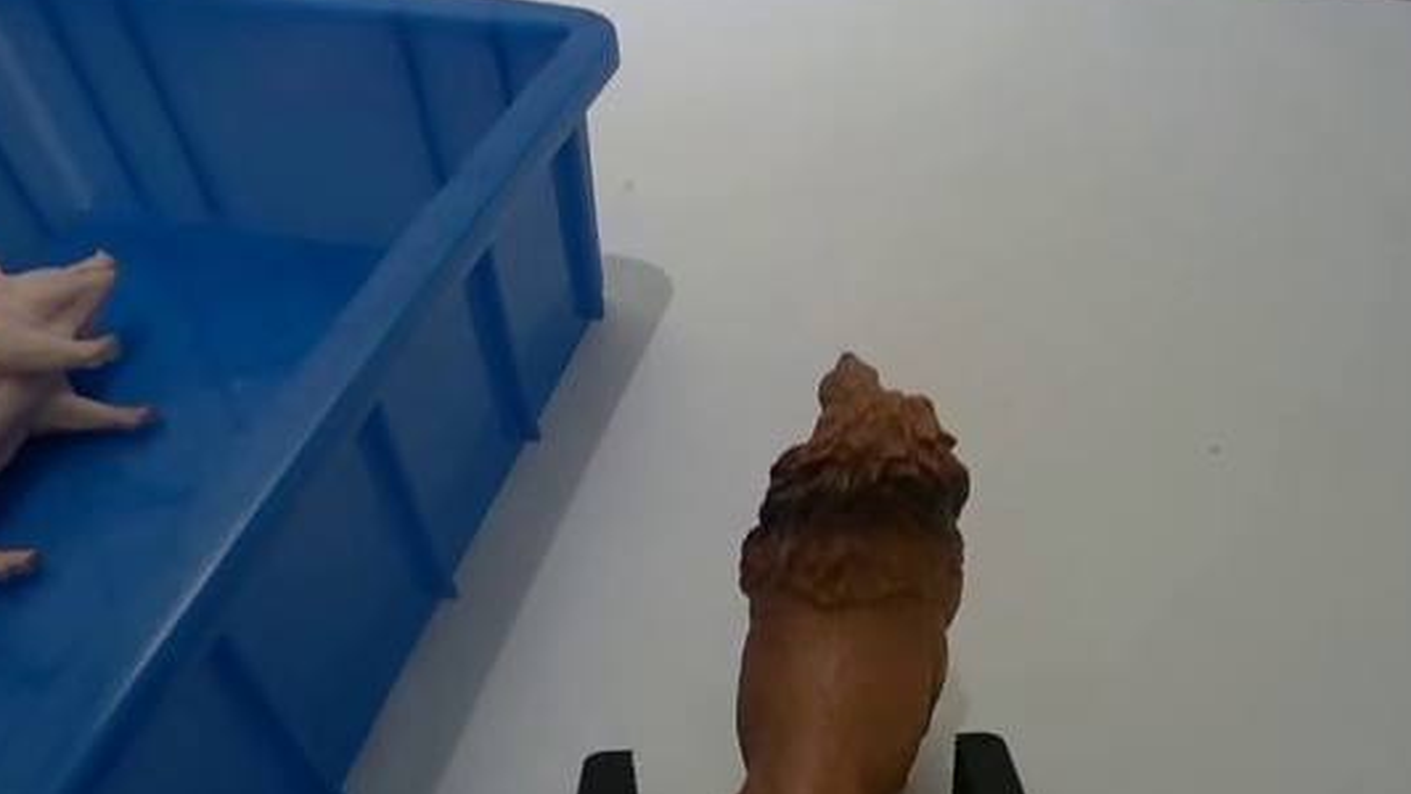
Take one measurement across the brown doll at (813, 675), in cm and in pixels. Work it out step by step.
Real size ≈ 3.0 cm
Edge pixels: (740, 667), (943, 690)
Apparent size = √((943 − 740)² + (690 − 667)²) = 204 px
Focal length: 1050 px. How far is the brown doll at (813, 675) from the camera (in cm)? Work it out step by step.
Distance = focal length × real size ÷ apparent size = 1050 × 3.0 ÷ 204 = 15.4 cm
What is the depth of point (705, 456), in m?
0.24
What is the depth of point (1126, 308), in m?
0.28
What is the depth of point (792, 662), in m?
0.14
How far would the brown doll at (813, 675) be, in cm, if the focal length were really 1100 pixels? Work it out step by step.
Distance = focal length × real size ÷ apparent size = 1100 × 3.0 ÷ 204 = 16.2 cm
